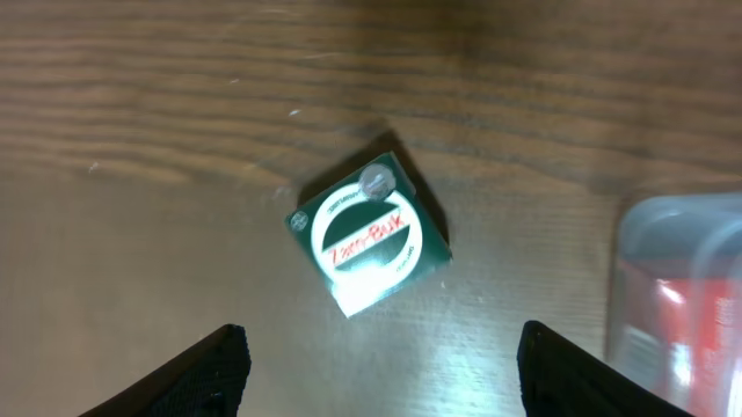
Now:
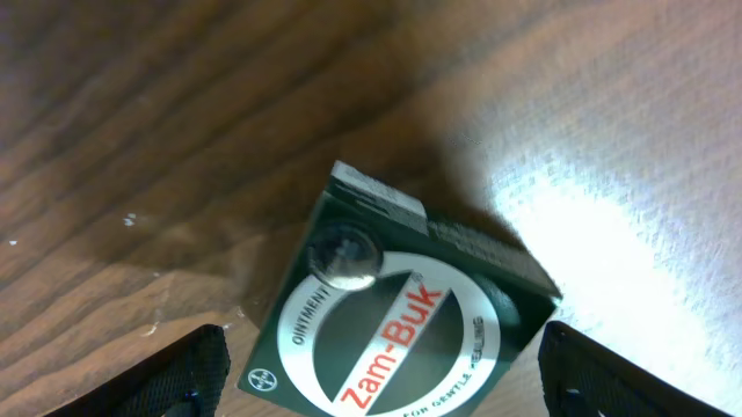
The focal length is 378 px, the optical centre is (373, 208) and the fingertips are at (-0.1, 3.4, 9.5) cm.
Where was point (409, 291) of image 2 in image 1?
[392, 214]
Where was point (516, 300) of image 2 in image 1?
[432, 248]
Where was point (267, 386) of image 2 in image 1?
[298, 226]
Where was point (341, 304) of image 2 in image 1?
[360, 203]
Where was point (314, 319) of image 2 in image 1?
[343, 204]
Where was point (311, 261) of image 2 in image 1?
[362, 175]
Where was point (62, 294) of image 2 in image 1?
[227, 118]
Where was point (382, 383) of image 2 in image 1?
[351, 255]
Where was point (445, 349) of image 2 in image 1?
[389, 253]
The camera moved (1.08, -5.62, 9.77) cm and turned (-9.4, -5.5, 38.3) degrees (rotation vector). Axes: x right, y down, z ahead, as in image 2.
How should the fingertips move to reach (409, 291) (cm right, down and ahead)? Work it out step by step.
In image 1: (392, 214)
Lens distortion: small
Corrected for the turn = (392, 214) rotated by (9.4, 5.5, -38.3) degrees = (406, 131)
Parallax in y = 131 − 291 = -160 px
Pixels from centre = 131 − 208 = -77 px
Depth = (focal length × move down − pixels from centre × move ahead) ÷ parallax = (378 × (-5.62) − (-77) × 9.77) ÷ (-160) = (-2124.36 − (-752.29)) ÷ (-160) = -1372.07 ÷ (-160) = 8.6 cm
Right of the camera = (x − centre x) × depth ÷ focal length = (409 − 373) × 8.6 ÷ 378 = 0.8 cm
Down from the camera = (y − centre y) × depth ÷ focal length = (291 − 208) × 8.6 ÷ 378 = 1.9 cm
From the fingertips = (right, down, depth) − fingertips = (0.8, 1.9, 8.6) − (-0.1, 3.4, 9.5) = (0.9, -1.5, -0.9) cm
Between the fingers? maybe
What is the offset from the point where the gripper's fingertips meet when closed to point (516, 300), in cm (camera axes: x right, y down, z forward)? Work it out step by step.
In image 1: (432, 248)
Lens distortion: small
Corrected for the turn = (432, 248) rotated by (9.4, 5.5, -38.3) degrees = (460, 132)
Parallax in y = 132 − 300 = -168 px
Pixels from centre = 132 − 208 = -76 px
Depth = (focal length × move down − pixels from centre × move ahead) ÷ parallax = (378 × (-5.62) − (-76) × 9.77) ÷ (-168) = (-2124.36 − (-742.52)) ÷ (-168) = -1381.84 ÷ (-168) = 8.2 cm
Right of the camera = (x − centre x) × depth ÷ focal length = (516 − 373) × 8.2 ÷ 378 = 3.1 cm
Down from the camera = (y − centre y) × depth ÷ focal length = (300 − 208) × 8.2 ÷ 378 = 2.0 cm
From the fingertips = (right, down, depth) − fingertips = (3.1, 2.0, 8.2) − (-0.1, 3.4, 9.5) = (3.2, -1.4, -1.3) cm
Between the fingers? no
